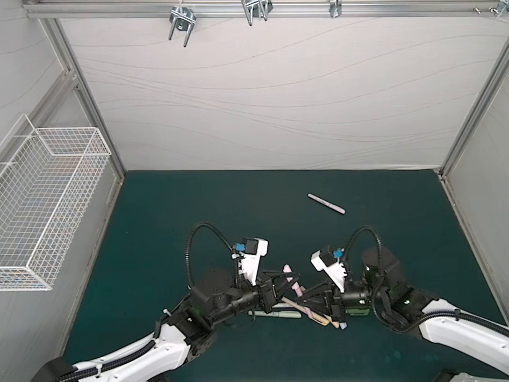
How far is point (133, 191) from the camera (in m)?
1.199
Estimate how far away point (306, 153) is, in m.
1.215
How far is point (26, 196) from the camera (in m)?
0.739
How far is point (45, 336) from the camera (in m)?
0.842
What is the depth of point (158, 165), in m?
1.242
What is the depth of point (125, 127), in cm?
112.8
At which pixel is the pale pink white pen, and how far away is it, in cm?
(327, 203), 115.0 cm
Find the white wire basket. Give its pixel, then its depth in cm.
(19, 212), 71.3 cm
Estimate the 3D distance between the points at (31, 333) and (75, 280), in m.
0.206
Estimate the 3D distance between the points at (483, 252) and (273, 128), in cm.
78.4
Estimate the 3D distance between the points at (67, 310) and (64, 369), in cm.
57.9
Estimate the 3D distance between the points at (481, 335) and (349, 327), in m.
0.399
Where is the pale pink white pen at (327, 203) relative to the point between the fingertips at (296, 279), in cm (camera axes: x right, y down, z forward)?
13.6, -16.6, 40.8
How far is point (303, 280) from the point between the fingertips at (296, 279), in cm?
1.7
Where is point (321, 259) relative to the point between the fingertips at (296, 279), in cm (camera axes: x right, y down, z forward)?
4.8, -5.1, -4.3
